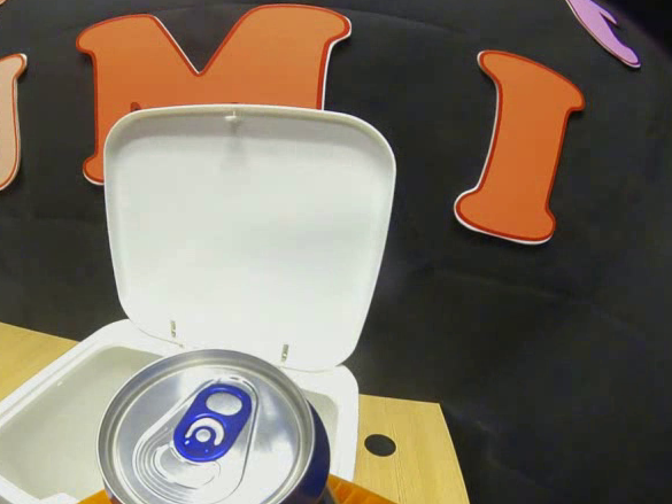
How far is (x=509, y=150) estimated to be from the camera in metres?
0.411

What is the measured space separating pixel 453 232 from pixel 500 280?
0.370 feet

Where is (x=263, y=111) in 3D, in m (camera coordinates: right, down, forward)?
(-0.035, -0.094, 0.198)

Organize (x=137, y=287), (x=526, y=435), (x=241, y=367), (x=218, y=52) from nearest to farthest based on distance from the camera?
(x=241, y=367)
(x=137, y=287)
(x=218, y=52)
(x=526, y=435)

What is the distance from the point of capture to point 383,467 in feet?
1.497

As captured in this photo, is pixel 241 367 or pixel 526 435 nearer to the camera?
pixel 241 367

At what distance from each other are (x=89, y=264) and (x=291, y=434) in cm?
57.0

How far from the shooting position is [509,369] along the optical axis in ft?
1.851

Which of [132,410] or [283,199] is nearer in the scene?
[132,410]

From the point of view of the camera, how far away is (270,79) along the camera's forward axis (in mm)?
381

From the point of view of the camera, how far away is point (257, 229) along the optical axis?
0.228m

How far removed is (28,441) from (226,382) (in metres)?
0.166

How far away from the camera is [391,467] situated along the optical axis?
0.459 m

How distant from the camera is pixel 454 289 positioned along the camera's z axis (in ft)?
1.673

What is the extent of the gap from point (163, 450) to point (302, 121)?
19.4cm

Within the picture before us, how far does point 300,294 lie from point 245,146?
0.112 m

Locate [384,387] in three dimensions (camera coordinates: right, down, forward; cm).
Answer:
(9.7, 26.4, 61.4)

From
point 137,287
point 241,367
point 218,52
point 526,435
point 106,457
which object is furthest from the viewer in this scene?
point 526,435

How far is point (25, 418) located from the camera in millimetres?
131

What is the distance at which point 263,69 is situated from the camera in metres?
0.375

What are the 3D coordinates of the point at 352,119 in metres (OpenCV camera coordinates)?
(0.014, -0.084, 0.196)

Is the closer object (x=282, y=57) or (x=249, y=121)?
(x=249, y=121)

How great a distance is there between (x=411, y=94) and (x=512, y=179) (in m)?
0.167
